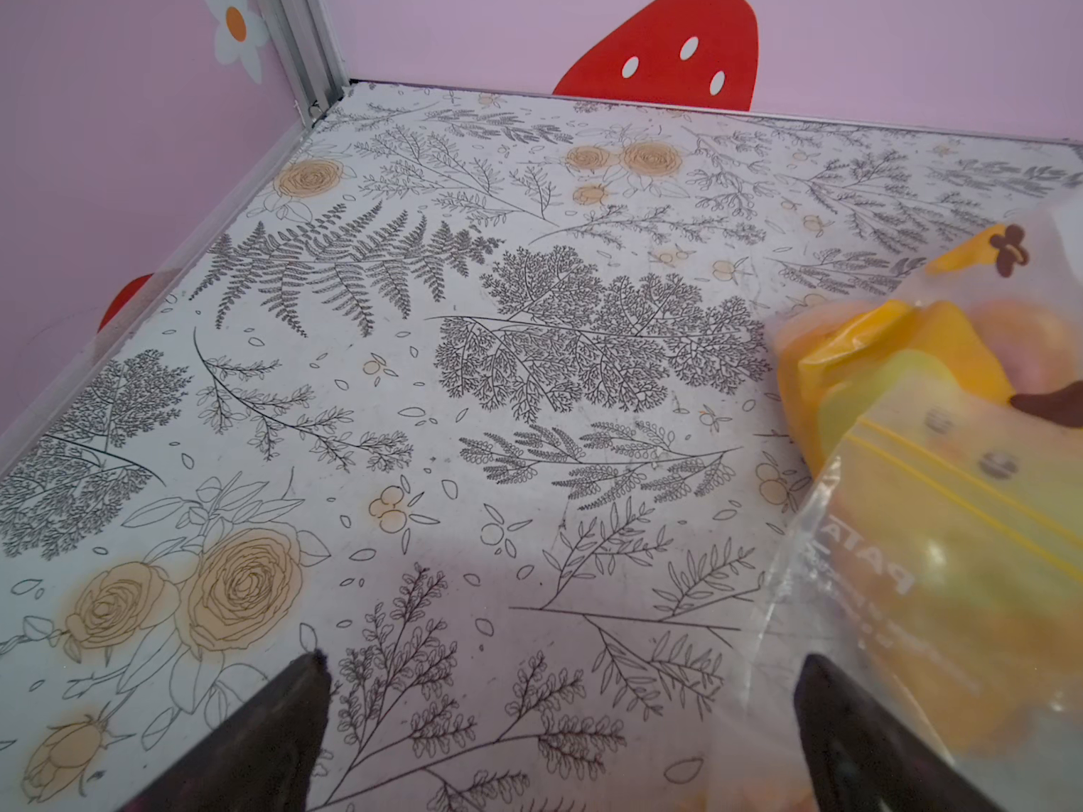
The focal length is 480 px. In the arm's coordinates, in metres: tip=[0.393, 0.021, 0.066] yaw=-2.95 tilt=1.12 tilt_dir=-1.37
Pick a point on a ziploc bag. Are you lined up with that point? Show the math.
Ziploc bag: at (1027, 588)
Going straight down, the gripper lands at: (571, 710)
Gap right in the picture ≈ 0.116 m
Gap up in the picture ≈ 0.019 m
Picture right, in the arm's axes = (cos(yaw), sin(yaw)) = (cos(-2.95), sin(-2.95)) = (-0.982, -0.190)
Picture up, in the arm's axes = (-sin(yaw), cos(yaw)) = (0.190, -0.982)
Move = gap right · picture right + gap up · picture up = 0.116 · (-0.982, -0.190) + 0.019 · (0.190, -0.982) = (-0.110, -0.041) m
Goal = tip + move = (0.393, 0.021) + (-0.110, -0.041) = (0.283, -0.020) m
Distance to move = √((-0.110)² + (-0.041)²) = 0.117 m
Lined up (within 0.02 m)? 0.117 ≥ 0.02, so no
